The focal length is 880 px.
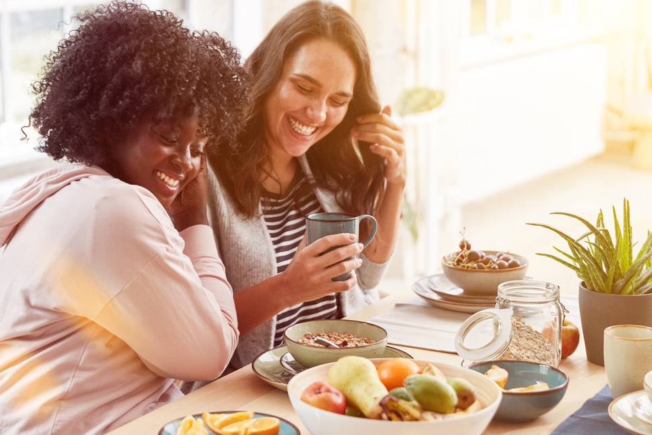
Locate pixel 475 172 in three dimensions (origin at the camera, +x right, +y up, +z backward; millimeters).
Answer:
(915, 278, -5444)

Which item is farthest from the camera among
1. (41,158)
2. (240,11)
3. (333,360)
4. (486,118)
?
(486,118)

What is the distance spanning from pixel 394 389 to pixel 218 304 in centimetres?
44

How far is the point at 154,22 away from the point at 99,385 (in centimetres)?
60

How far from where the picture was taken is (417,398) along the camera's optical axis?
1027 millimetres

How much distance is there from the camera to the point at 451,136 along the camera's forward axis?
460cm

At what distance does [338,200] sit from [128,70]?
82 cm

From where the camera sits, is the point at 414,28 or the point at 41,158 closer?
the point at 41,158

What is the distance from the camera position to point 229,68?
1.58 metres

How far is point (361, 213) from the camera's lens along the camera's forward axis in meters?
2.08

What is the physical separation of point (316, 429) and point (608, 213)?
129 inches

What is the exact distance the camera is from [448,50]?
4394 mm

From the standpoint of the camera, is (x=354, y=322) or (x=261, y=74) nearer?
(x=354, y=322)

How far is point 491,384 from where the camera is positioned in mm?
1102

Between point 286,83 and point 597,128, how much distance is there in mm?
5702

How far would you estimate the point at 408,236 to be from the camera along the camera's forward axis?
432 centimetres

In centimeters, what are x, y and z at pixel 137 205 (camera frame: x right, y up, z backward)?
(-27, 2, -125)

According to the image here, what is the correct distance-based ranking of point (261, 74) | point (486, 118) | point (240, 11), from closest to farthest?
point (261, 74) < point (240, 11) < point (486, 118)

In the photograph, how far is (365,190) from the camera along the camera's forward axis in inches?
82.5

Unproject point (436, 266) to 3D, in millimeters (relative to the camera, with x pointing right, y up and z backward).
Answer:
(551, -243, -4429)

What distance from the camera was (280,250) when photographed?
198cm

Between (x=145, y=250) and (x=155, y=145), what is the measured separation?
23cm

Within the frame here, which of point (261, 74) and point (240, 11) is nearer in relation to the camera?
point (261, 74)
